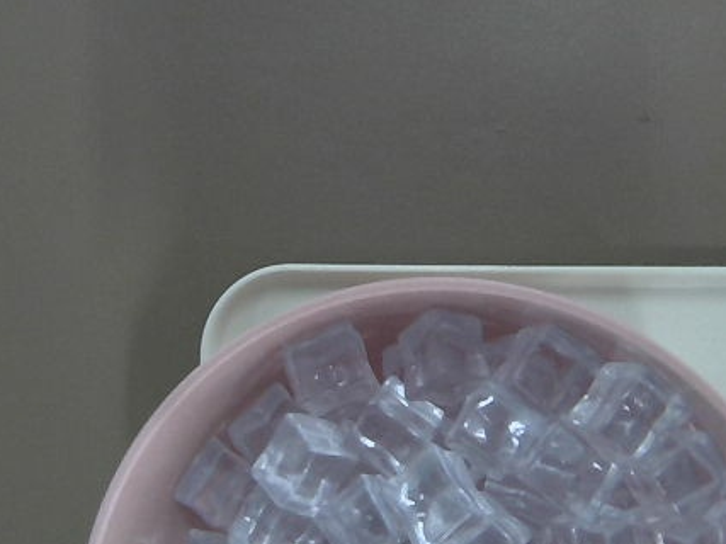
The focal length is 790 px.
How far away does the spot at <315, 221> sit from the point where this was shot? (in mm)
Roughly 316mm.

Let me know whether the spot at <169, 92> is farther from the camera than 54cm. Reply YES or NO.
NO

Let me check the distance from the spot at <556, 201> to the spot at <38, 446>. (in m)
About 0.234m.

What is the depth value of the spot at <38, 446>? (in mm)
I'd say 328mm.

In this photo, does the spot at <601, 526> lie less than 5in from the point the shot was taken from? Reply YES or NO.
NO

